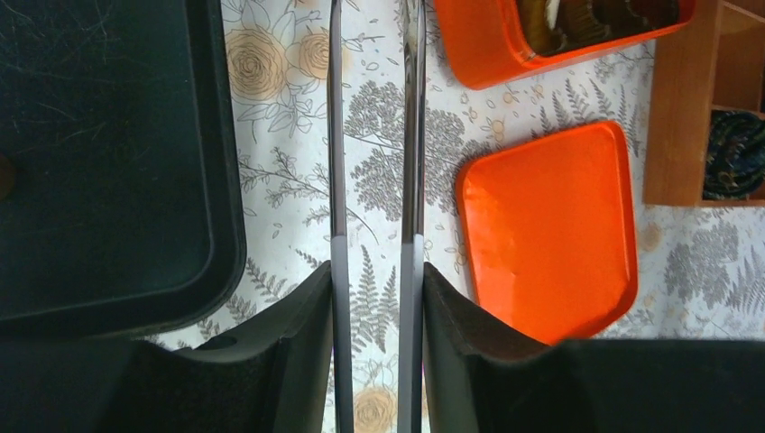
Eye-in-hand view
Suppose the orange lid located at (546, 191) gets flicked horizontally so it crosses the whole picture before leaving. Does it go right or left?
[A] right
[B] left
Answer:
B
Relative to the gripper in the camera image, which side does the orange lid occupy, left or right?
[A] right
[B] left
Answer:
A
